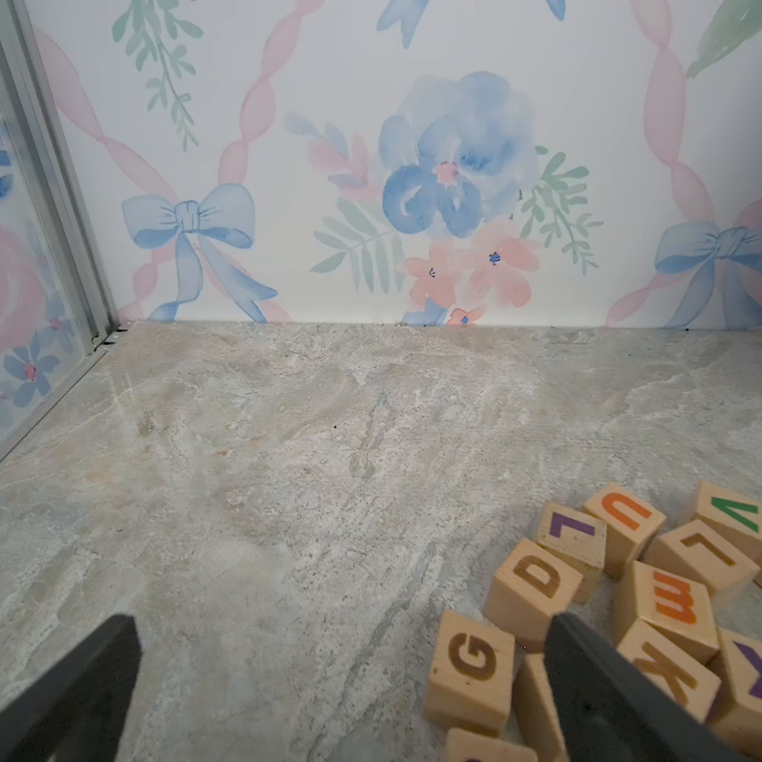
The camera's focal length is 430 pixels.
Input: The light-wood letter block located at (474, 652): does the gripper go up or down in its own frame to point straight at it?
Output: Down.
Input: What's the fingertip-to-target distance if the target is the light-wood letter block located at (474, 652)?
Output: Roughly 10.3cm.
